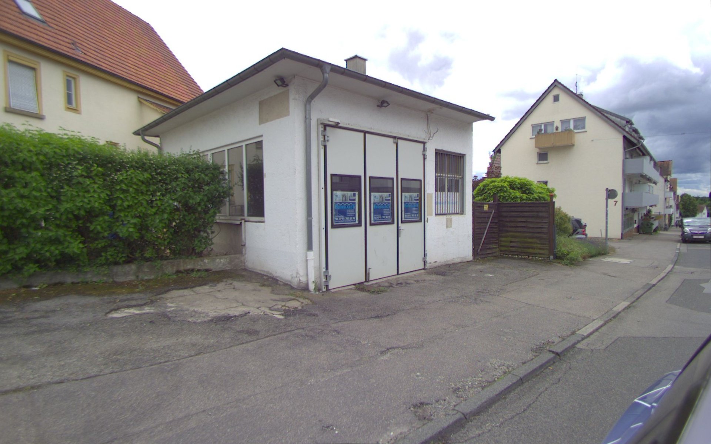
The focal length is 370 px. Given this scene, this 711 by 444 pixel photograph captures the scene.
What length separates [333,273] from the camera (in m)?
7.36

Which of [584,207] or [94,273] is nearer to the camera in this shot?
[94,273]

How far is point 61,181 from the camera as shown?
647 centimetres

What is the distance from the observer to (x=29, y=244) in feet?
20.5

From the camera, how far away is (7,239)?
242 inches

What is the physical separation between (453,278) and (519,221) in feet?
18.1

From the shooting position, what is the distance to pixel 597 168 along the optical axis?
31857 mm

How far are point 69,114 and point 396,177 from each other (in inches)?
519

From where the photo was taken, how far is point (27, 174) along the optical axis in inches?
240

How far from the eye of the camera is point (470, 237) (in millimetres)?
11500

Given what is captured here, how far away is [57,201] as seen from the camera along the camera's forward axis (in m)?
6.41

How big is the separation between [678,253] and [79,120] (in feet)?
85.7

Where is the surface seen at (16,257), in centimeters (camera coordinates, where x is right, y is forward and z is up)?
(-558, 614, -64)

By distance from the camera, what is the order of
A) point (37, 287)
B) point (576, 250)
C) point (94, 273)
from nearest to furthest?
point (37, 287)
point (94, 273)
point (576, 250)

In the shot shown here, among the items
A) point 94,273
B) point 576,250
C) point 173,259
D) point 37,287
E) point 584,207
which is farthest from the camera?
point 584,207

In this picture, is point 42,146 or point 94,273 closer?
point 42,146

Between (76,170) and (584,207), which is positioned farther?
(584,207)

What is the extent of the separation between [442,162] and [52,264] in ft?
30.0

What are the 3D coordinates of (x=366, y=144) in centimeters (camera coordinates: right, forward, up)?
(35, 795, 153)

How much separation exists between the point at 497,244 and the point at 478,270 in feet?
11.6

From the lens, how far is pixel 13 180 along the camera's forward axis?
6.10 m

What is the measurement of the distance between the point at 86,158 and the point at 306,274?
4.52m

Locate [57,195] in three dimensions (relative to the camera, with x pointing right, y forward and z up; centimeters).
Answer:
(-518, 649, 38)
